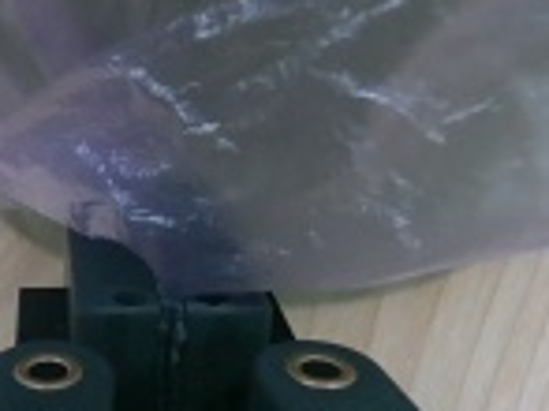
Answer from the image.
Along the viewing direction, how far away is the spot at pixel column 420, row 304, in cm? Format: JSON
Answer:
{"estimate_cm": 16.3}
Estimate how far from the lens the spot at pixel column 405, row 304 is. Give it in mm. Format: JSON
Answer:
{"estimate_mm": 162}
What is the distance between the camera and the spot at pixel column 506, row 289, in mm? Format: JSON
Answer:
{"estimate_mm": 166}
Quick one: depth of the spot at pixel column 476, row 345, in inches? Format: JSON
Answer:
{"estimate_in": 6.3}
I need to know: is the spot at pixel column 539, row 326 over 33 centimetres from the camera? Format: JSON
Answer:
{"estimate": false}
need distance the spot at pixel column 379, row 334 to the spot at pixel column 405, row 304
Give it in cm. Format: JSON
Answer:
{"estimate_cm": 0.8}
